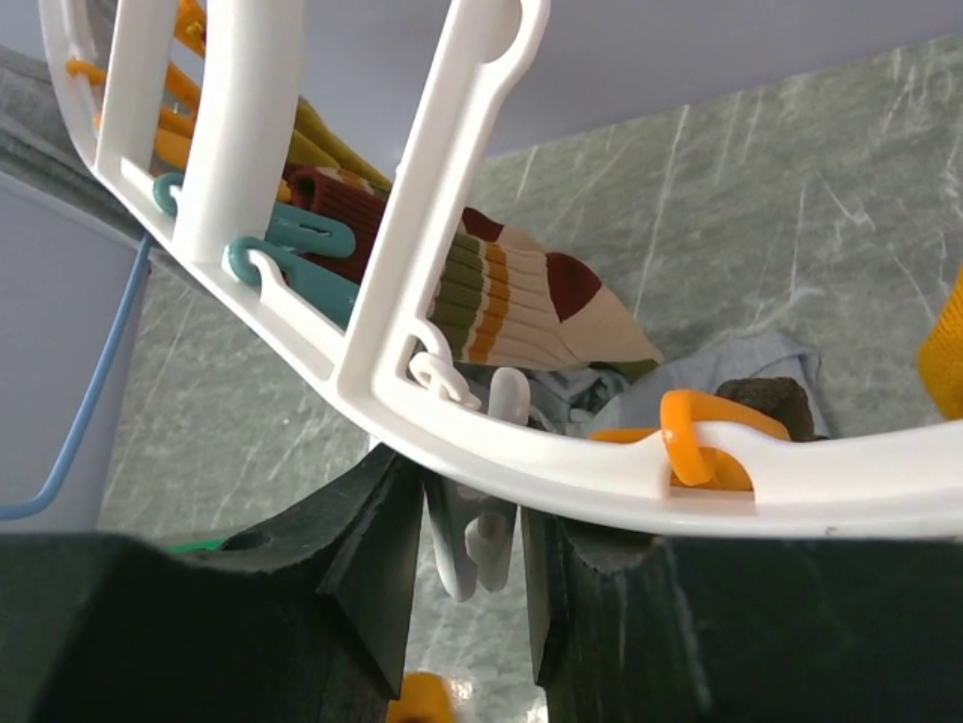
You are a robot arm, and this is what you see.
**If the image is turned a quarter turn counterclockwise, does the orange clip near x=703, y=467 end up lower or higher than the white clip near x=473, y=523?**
higher

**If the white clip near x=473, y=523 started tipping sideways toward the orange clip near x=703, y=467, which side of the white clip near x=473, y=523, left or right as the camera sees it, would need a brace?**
right

